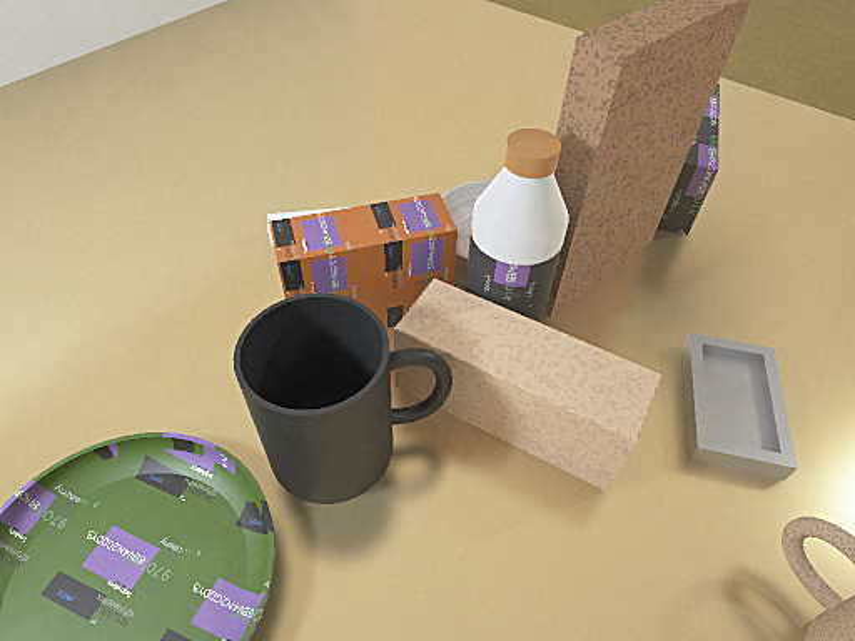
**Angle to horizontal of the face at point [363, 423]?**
approximately 90 deg

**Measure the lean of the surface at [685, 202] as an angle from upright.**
approximately 0 deg

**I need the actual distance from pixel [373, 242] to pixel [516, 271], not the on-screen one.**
approximately 9 cm

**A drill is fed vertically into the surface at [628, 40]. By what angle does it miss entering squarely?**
approximately 1 deg

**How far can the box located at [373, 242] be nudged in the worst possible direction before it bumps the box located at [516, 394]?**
approximately 2 cm

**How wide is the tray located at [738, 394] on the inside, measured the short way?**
approximately 4 cm

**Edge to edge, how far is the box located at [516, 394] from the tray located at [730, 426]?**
approximately 4 cm

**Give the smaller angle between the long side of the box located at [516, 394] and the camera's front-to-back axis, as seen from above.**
approximately 62 deg

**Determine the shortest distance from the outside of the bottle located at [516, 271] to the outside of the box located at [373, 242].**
approximately 1 cm

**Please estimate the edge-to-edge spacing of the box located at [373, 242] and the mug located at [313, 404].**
approximately 5 cm

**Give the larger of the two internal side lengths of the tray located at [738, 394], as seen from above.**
approximately 8 cm

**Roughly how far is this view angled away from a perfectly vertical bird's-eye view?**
approximately 41 deg

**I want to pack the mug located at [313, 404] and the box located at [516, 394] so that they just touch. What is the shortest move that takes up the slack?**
approximately 1 cm

